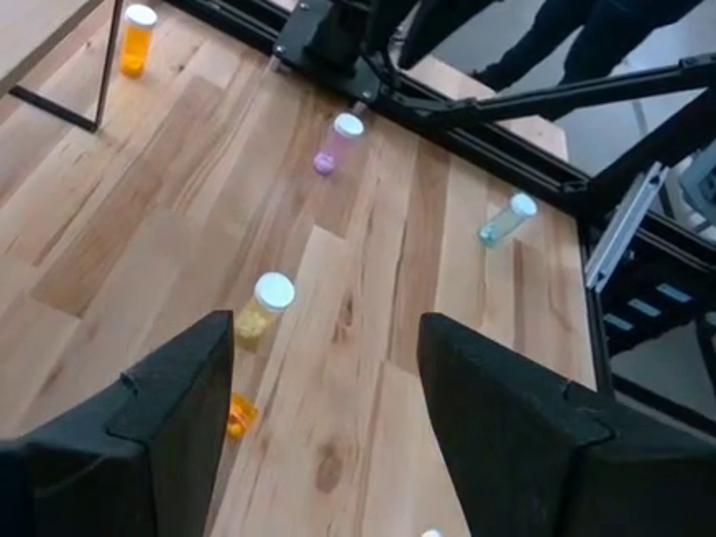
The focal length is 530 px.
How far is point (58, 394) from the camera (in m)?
0.330
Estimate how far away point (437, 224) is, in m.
0.553
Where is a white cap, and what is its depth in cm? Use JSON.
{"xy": [275, 289], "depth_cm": 35.8}
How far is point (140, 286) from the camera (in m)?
0.391
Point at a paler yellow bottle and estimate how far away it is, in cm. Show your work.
Position in the image: (140, 17)
Endpoints: (134, 76), (142, 5)
Apparent size = sqrt((142 - 134)**2 + (76 - 5)**2) = 71 px
True size ~ 6.5 cm
Distance = focal length * true size / apparent size = 530 * 6.5 / 71 = 48.5 cm
